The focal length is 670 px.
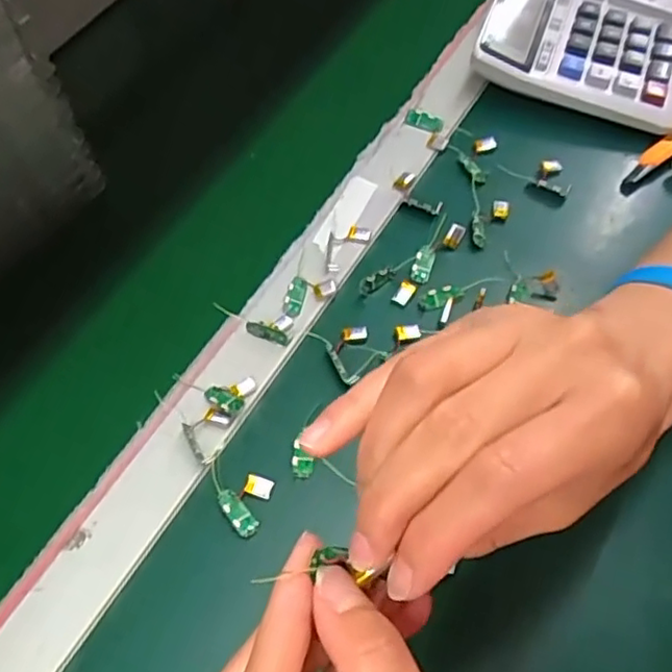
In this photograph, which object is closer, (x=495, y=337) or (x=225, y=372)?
(x=495, y=337)

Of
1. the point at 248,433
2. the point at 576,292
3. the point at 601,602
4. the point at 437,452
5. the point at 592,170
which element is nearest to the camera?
the point at 437,452

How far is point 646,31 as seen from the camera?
1.641 feet

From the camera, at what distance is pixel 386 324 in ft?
1.39

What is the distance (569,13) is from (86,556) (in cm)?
49.9

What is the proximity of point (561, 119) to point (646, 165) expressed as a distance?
0.246 feet

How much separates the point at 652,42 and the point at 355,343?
1.067 feet

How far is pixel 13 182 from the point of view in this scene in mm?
432

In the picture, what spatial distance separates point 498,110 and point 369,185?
11.8 cm

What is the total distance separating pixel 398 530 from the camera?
0.18 m

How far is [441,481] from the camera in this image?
179 millimetres

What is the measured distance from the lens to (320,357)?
0.41 m

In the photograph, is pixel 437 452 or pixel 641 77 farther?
pixel 641 77

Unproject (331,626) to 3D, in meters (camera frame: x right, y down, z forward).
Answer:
(-0.001, 0.080, 0.184)

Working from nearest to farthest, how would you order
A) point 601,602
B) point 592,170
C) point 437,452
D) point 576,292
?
point 437,452 < point 601,602 < point 576,292 < point 592,170

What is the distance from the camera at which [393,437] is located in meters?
0.19

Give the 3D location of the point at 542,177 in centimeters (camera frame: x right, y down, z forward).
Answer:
(14.3, -10.9, 46.5)

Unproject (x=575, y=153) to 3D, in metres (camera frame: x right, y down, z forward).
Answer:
(0.173, -0.131, 0.486)

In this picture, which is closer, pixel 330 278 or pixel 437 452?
pixel 437 452

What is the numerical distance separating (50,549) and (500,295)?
297 millimetres

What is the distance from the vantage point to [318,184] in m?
1.56

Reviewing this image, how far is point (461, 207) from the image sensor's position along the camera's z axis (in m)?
0.45

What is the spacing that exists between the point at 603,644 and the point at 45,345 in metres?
0.49
